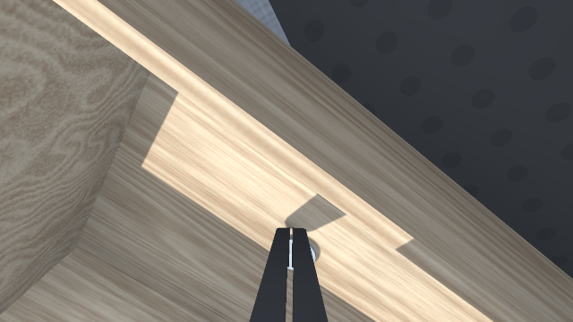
Q: Quick one: depth of the point at (110, 164)? Report lengths in meters.
A: 0.132 meters
Q: What's the distance from my viewpoint to the bin near (208, 203)? Report lengths in meters.
A: 0.134 meters
Q: Estimate depth: the point at (124, 165). Report lengths in meters.
A: 0.132 meters
Q: camera to the point at (166, 197) distance pls
Report lengths in meters.
A: 0.137 meters
Q: Let me know the depth of the point at (80, 247). Report lengths in meters.
A: 0.171 meters
Q: Can you estimate how far the bin near (208, 203) is from the point at (124, 165)? Report lengths in meters.
A: 0.044 meters
